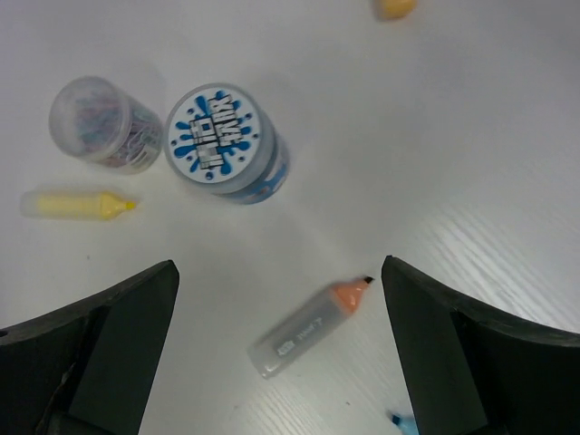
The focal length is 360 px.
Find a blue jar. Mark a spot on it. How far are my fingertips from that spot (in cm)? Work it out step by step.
Where the fingertips would meet: pixel (279, 266), depth ≈ 14.9 cm
Blue jar: pixel (224, 147), depth ≈ 20.8 cm
Ahead = object depth − fingertip depth = 20.8 − 14.9 = 5.9 cm
Right of the fingertips ≈ -3.4 cm
Down from the fingertips ≈ -6.2 cm
Total distance = √(ahead² + right² + down²) = √(5.9² + (-3.4)² + (-6.2)²) = 9.2 cm
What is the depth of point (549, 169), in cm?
23.5
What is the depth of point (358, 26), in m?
0.270
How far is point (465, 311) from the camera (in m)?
0.088
